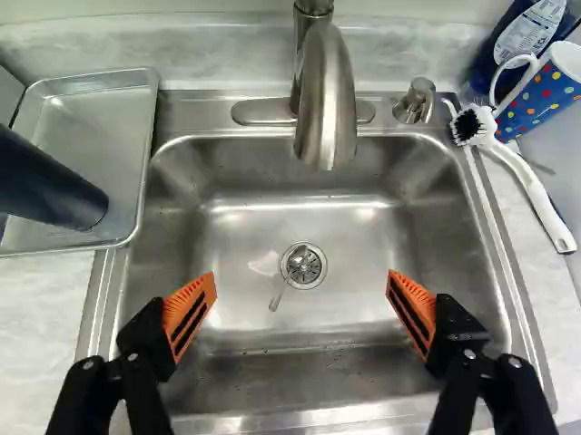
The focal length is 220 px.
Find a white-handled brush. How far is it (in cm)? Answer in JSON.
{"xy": [536, 189], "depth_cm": 34.6}
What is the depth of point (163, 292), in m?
0.376
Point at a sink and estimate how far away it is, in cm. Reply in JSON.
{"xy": [408, 212], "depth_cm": 52.5}
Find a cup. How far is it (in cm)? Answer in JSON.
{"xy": [54, 186], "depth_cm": 23.7}
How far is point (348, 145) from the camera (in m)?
0.168
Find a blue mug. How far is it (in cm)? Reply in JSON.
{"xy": [540, 99], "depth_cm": 30.4}
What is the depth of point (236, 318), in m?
0.476
